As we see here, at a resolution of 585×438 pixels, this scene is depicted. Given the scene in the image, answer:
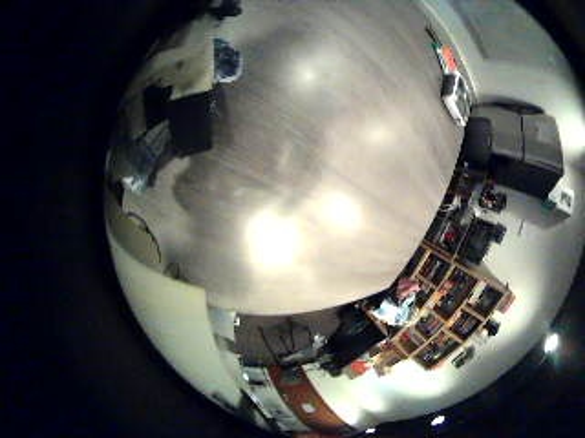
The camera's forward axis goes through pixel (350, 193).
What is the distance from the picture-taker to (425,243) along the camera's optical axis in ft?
5.581

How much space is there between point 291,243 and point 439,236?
192.3cm

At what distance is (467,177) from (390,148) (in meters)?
2.105

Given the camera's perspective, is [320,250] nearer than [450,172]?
Yes

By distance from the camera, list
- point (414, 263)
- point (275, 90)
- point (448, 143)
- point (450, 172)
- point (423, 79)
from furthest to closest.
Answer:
1. point (414, 263)
2. point (450, 172)
3. point (448, 143)
4. point (423, 79)
5. point (275, 90)

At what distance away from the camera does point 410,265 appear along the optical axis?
1.879 meters

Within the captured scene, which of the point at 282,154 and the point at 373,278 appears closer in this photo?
the point at 282,154

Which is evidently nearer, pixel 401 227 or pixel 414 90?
pixel 414 90

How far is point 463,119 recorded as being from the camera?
363mm

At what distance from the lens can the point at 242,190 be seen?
15.5cm

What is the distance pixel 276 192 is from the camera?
0.181m

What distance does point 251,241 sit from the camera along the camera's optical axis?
0.176 metres

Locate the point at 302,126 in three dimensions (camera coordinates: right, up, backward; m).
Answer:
(-0.068, 0.093, -0.175)

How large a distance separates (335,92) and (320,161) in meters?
0.112

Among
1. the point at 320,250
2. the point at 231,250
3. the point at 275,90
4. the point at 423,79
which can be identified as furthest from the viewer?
the point at 423,79

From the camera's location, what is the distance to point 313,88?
0.164 m

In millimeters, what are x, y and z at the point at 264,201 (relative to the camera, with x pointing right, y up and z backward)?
(-123, -12, -175)

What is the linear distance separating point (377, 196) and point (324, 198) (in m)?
0.117

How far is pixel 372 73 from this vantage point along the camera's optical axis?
0.655 ft

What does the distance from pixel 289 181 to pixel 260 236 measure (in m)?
0.098

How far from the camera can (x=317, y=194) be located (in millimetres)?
214

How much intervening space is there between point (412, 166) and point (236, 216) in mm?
369

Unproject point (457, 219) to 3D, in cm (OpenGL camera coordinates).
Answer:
(154.7, -39.1, -164.4)
